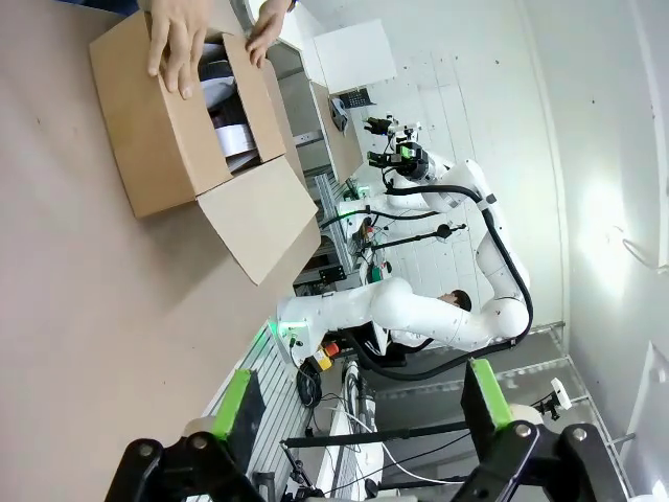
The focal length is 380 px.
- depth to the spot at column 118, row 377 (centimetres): 36.2
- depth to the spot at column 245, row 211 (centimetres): 51.0
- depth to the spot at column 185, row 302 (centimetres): 51.2
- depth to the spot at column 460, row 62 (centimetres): 287.7
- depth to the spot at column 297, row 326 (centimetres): 105.7
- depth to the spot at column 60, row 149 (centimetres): 32.8
